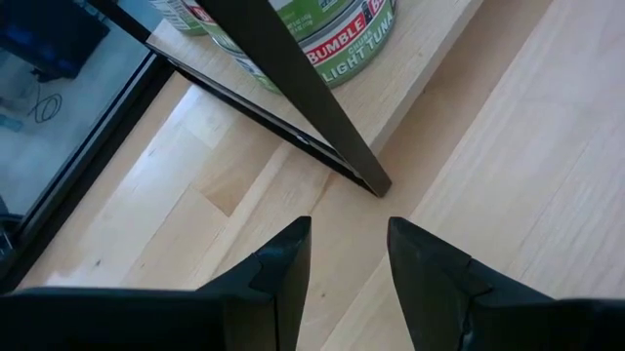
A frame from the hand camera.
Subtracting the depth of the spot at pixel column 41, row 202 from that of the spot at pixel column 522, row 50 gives -11.1 cm.
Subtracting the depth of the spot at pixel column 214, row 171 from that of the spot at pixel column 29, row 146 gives 191.0 cm.
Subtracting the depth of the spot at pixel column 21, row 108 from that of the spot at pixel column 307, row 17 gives -222.8 cm.
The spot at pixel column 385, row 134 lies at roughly 12.6 cm from the camera.
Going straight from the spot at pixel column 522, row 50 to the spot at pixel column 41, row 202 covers 36.1 cm.
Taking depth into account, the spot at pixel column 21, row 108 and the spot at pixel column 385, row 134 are 317.0 cm apart.
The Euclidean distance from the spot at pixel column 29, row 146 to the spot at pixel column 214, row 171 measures 268.1 cm.
